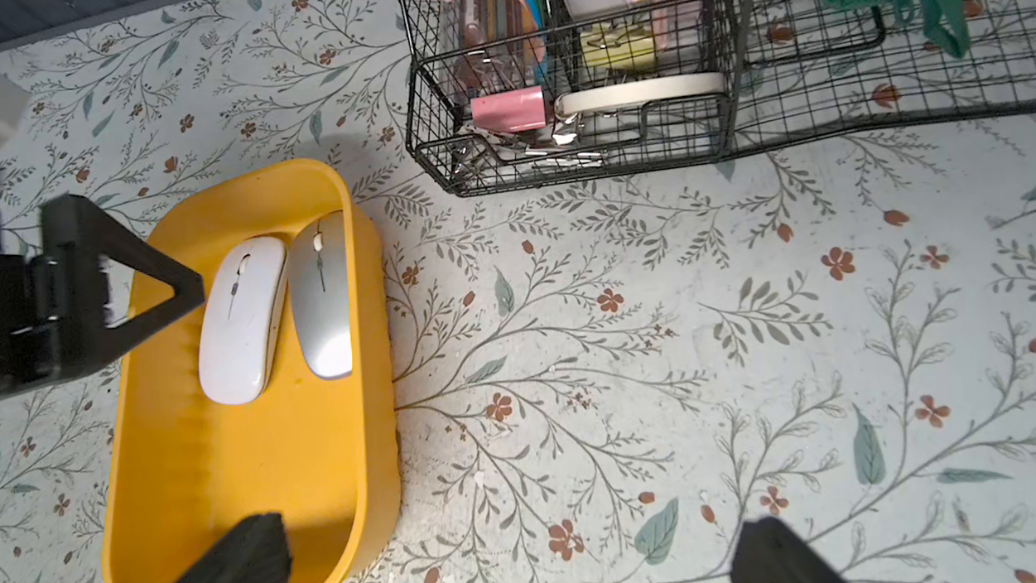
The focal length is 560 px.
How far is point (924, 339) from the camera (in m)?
0.29
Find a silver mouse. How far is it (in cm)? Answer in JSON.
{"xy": [320, 294], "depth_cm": 37.2}
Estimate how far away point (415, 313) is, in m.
0.38
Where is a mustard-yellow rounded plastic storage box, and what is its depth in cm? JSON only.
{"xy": [299, 453], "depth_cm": 36.7}
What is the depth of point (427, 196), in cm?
41.0
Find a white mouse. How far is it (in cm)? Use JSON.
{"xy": [249, 281], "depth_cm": 38.4}
